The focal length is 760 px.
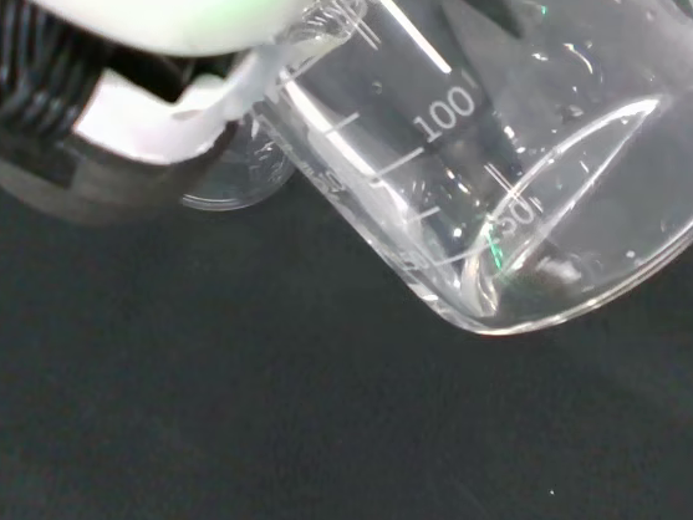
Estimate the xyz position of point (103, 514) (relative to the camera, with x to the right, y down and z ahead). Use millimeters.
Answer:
(-71, 75, 225)

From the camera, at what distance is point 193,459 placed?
23.3cm

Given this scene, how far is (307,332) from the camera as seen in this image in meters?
0.250

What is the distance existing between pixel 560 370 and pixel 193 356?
0.124 m

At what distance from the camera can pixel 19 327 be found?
9.30 inches

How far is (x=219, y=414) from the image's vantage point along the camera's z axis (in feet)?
0.783

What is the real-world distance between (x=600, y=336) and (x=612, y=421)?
0.029 m

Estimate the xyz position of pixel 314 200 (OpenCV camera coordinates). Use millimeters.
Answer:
(-11, -21, 264)

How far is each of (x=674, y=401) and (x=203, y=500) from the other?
0.532ft

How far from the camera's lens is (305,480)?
0.237 metres

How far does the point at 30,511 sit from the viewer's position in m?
0.222

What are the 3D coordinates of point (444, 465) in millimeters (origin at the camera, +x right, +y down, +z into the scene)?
(32, 67, 245)

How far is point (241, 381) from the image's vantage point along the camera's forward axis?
242 mm

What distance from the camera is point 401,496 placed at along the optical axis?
24.0 centimetres

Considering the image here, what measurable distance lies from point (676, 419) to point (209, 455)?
15.8cm

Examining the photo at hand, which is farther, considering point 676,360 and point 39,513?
point 676,360

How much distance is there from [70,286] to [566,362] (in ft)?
0.547

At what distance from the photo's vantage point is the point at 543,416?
25.5 cm

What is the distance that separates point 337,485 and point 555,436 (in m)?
0.075
